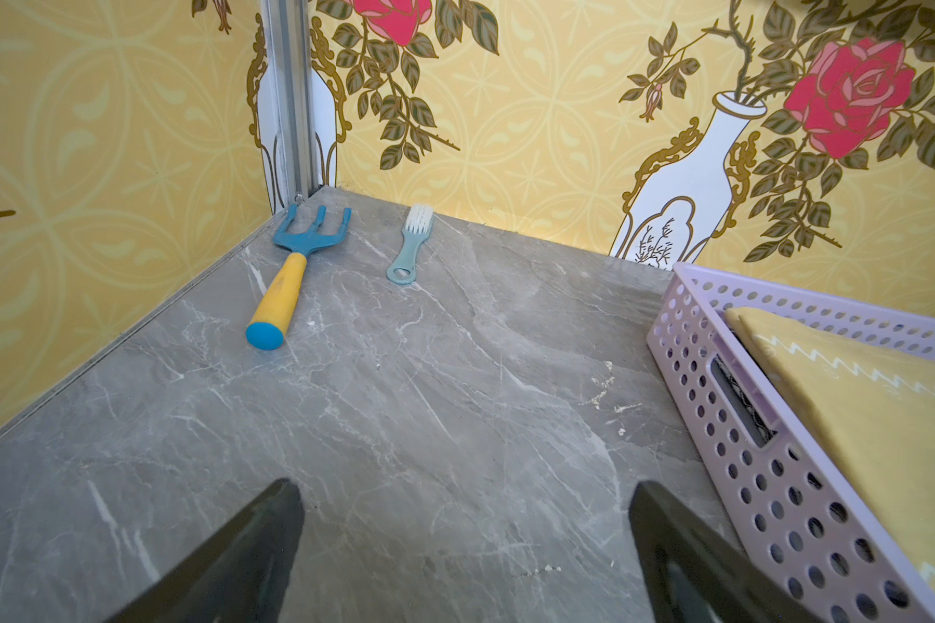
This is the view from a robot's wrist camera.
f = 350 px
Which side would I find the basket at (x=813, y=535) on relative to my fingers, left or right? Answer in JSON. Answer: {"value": "right"}
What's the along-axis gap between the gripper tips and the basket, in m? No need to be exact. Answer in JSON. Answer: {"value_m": 0.04}
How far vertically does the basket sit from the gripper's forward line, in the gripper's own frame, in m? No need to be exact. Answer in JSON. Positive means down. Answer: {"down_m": 0.09}
